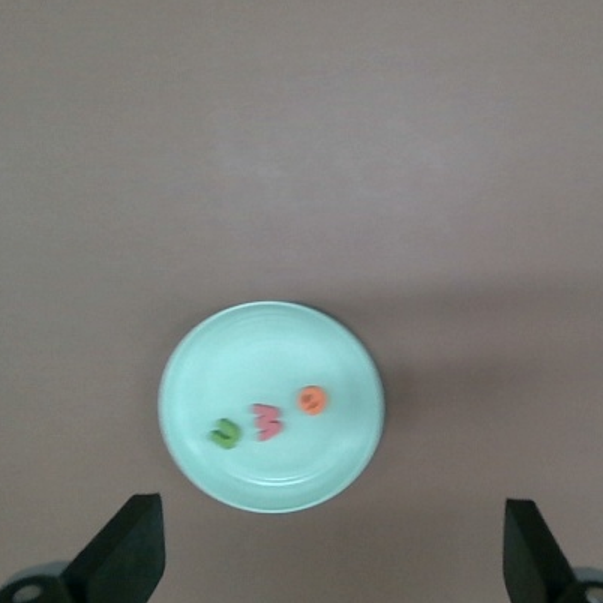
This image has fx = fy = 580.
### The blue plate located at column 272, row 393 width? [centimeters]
Approx. 20.2cm.

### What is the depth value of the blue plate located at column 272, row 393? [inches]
Approx. 21.4in.

